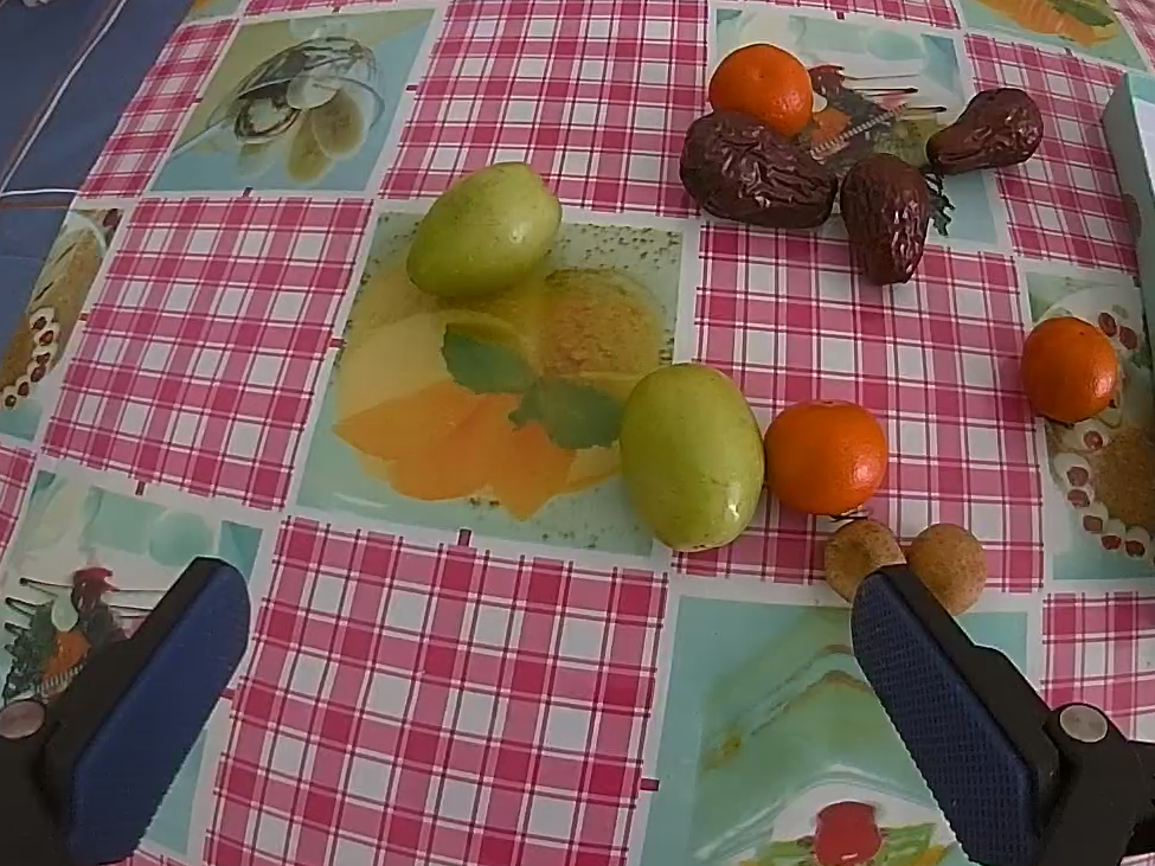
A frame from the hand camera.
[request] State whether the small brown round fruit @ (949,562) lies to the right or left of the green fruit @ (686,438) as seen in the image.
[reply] Right.
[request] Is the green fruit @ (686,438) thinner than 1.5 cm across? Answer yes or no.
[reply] No.
